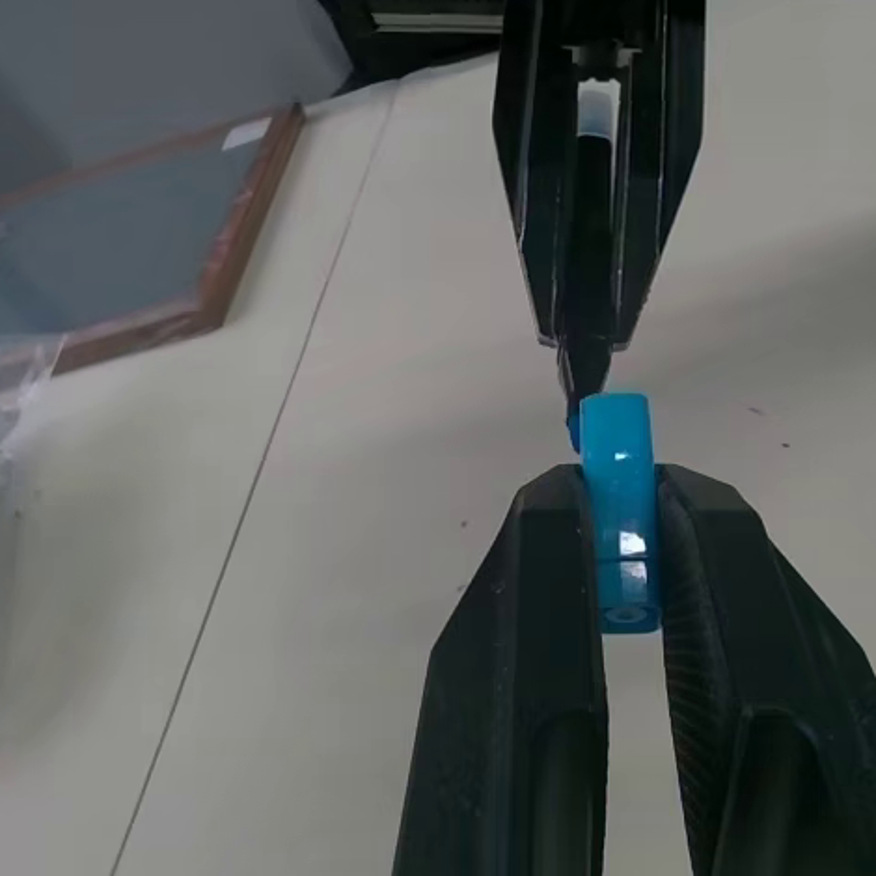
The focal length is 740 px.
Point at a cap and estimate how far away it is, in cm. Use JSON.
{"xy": [617, 485], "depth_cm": 9.5}
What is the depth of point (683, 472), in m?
0.097
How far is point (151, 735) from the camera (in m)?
0.238
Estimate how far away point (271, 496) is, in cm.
30.0
